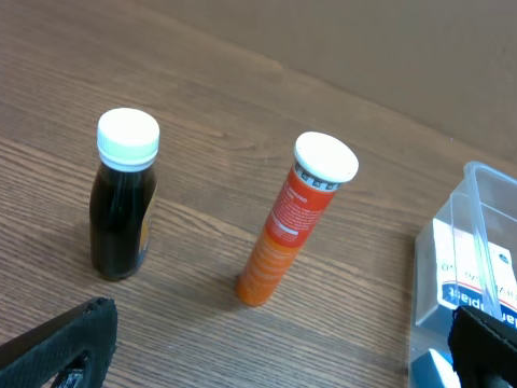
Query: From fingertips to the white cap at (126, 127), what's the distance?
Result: roughly 129 millimetres
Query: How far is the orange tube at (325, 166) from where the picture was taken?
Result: That's 164 millimetres.
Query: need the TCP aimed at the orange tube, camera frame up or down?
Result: Nudge it up.
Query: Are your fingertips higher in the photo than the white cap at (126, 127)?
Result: No.
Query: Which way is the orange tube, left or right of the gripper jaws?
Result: Right!
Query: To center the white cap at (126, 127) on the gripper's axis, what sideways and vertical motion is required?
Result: Go 77 millimetres to the left and 26 millimetres up.
